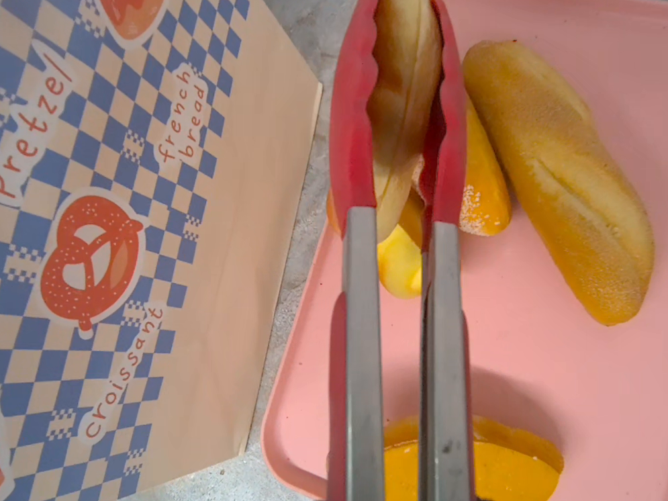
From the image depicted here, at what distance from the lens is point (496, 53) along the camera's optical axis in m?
0.286

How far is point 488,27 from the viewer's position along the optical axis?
0.343 m

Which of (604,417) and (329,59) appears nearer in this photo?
(604,417)

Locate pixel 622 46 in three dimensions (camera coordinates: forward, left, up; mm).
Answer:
(305, -209, 138)

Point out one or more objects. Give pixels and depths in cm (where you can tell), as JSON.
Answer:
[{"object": "long loaf", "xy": [562, 176], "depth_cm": 25.4}, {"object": "golden bun", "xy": [406, 72]}]

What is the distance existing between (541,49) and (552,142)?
0.108 m

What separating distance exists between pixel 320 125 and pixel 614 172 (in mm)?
224

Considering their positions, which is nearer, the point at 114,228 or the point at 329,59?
the point at 114,228

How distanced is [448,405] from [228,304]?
24.2 cm

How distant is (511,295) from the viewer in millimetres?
296

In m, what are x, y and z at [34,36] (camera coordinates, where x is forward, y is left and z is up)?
(0.186, 0.105, 0.072)

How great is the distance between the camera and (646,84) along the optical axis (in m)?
0.294

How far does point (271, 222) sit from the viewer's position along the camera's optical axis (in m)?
0.338

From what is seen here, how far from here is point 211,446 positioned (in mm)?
307

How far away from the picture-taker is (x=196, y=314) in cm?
28.0

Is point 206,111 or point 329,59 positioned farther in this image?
point 329,59

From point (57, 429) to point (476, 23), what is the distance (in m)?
0.355

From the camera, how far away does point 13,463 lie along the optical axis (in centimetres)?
19.5
